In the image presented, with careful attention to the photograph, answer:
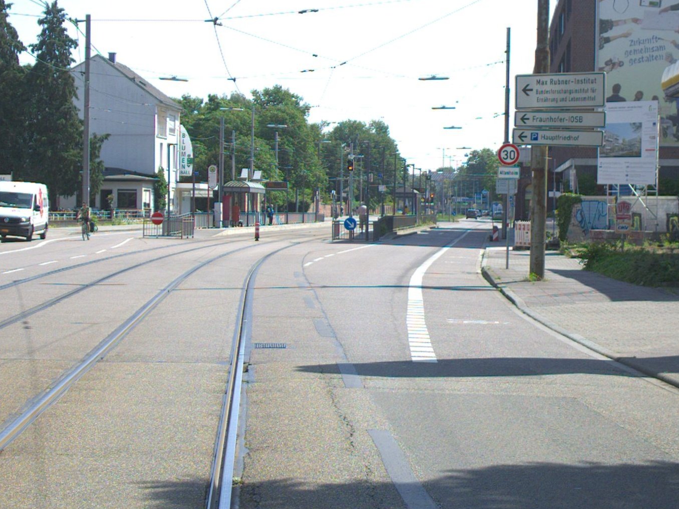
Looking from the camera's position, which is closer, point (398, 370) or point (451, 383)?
point (451, 383)

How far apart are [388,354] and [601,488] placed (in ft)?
26.7

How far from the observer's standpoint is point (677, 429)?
12071mm

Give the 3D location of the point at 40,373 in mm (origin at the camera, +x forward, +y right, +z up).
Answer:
(14982, -2612, -1037)

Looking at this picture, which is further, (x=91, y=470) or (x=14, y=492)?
(x=91, y=470)

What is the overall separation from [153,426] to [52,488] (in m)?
2.55

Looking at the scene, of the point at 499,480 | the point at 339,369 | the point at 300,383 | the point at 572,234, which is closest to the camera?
the point at 499,480

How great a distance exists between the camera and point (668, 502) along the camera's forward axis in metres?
9.03

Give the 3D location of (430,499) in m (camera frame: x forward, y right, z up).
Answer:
(8.93, 0.47, -1.26)

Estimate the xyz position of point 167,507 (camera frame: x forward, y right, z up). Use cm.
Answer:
(861, -86, -126)

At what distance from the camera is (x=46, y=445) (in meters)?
10.7

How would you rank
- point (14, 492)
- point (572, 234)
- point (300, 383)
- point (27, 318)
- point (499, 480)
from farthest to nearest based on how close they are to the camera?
point (572, 234) → point (27, 318) → point (300, 383) → point (499, 480) → point (14, 492)

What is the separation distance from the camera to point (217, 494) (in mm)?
9022

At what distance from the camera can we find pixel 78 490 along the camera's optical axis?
29.6 ft

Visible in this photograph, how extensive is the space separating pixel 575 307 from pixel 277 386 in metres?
14.1

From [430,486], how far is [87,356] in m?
8.15

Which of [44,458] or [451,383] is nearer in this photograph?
[44,458]

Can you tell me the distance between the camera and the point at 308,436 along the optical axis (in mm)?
11253

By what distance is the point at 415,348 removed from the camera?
18636 millimetres

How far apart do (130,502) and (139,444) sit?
2066 millimetres

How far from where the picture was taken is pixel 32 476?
30.9ft

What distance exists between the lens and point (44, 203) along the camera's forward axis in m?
74.2

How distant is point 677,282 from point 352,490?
25.0 metres
